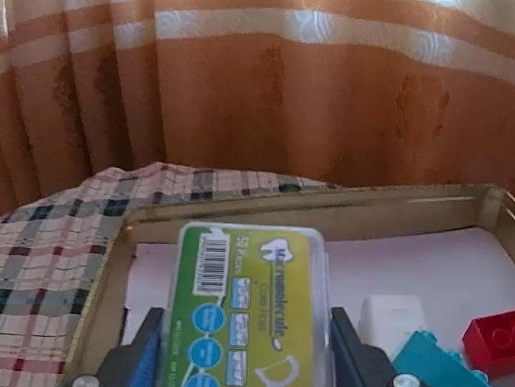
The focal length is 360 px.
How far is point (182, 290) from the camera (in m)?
0.109
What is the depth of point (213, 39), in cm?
38.1
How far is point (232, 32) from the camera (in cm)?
38.5
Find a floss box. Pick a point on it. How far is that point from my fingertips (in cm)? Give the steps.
Where the fingertips would meet: at (245, 318), depth ≈ 13.1 cm
Floss box: at (249, 340), depth ≈ 9.9 cm
Forward = object depth − fingertip depth = 9.9 − 13.1 = -3.2 cm
Right of the fingertips ≈ 0.1 cm
Down from the fingertips ≈ -0.2 cm
Total distance = √(forward² + right² + down²) = √((-3.2)² + 0.1² + (-0.2)²) = 3.2 cm
